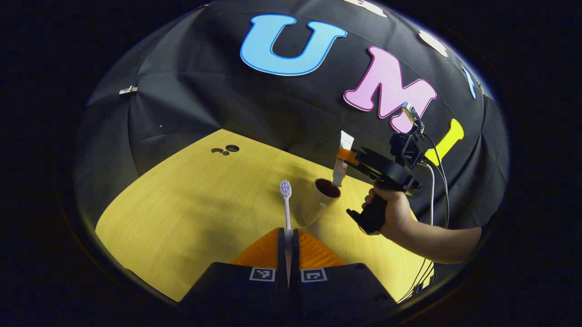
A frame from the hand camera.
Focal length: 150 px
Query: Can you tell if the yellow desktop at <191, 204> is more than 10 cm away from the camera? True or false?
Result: true
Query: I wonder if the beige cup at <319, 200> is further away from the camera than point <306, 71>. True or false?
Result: false
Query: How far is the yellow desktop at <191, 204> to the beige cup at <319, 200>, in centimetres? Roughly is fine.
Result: The distance of the yellow desktop at <191, 204> from the beige cup at <319, 200> is about 29 cm.
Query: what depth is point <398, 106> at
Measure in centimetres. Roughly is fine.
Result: The distance from the camera to point <398, 106> is 37 cm.
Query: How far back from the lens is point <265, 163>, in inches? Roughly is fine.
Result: From the viewpoint of this photo, point <265, 163> is 20 in away.
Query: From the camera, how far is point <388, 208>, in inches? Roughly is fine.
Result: Measured from the camera, point <388, 208> is 6 in away.
